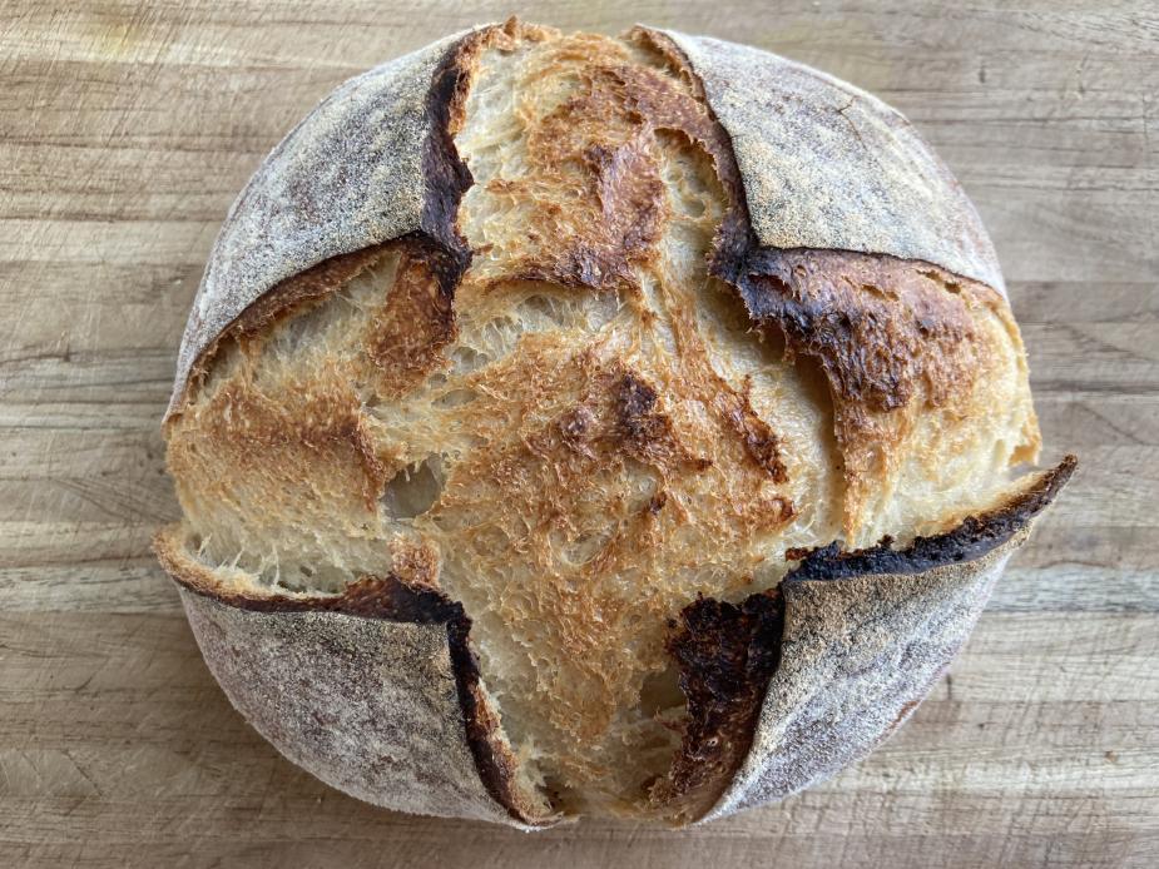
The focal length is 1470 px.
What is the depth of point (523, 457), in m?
0.37
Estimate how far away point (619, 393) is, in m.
0.37
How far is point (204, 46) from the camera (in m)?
0.51
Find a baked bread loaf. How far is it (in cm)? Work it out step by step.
Pixel: (594, 427)
Edge pixels: (162, 534), (1014, 333)
Apparent size = √((1014 - 162)² + (534 - 333)²) = 875 px
Real size ≈ 23.0 cm
Distance from the camera = focal length × real size / apparent size = 1470 × 23.0 / 875 = 38.6 cm
